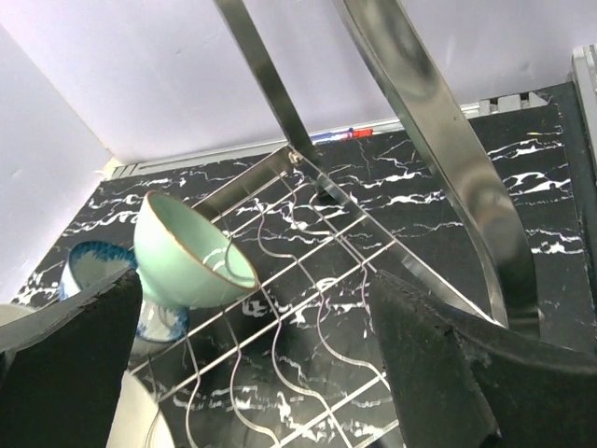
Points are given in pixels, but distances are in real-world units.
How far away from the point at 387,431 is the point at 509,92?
40.7cm

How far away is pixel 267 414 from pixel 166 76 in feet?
1.676

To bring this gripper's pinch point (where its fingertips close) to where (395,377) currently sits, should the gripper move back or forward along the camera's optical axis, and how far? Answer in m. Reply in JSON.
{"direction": "back", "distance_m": 0.025}

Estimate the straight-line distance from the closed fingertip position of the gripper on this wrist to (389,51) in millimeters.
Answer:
101

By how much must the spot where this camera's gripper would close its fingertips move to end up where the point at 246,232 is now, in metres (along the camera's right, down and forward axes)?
(-0.045, -0.009, 0.320)

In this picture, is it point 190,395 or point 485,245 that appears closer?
point 485,245

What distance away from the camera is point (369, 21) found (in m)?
0.154

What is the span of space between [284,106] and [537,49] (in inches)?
11.34

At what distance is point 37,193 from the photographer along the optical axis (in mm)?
654

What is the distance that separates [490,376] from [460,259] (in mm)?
284

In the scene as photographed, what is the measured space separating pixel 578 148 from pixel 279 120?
0.279 m

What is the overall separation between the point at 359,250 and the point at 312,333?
9.2cm

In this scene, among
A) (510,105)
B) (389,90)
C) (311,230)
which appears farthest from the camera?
(510,105)

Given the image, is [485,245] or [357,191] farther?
[357,191]

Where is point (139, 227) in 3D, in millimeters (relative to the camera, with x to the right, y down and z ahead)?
(-129, 3, 316)

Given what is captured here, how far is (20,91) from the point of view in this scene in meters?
0.632

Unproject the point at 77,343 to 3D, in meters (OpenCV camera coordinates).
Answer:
(-0.053, 0.029, 0.092)

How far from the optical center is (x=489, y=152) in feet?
1.348

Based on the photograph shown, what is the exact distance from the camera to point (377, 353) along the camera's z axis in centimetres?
31.3

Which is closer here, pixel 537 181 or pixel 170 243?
pixel 170 243

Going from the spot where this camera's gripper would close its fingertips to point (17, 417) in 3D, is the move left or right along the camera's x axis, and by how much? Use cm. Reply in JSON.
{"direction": "left", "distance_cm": 3.5}

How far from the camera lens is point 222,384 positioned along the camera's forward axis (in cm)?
34.4

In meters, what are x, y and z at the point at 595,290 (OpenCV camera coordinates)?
(0.202, 0.046, 0.291)

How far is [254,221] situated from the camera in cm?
47.7

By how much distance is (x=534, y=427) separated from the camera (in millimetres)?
64

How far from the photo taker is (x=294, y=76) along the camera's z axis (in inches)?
21.71

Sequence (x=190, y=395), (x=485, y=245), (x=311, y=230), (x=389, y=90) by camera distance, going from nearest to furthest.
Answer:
1. (x=389, y=90)
2. (x=485, y=245)
3. (x=190, y=395)
4. (x=311, y=230)
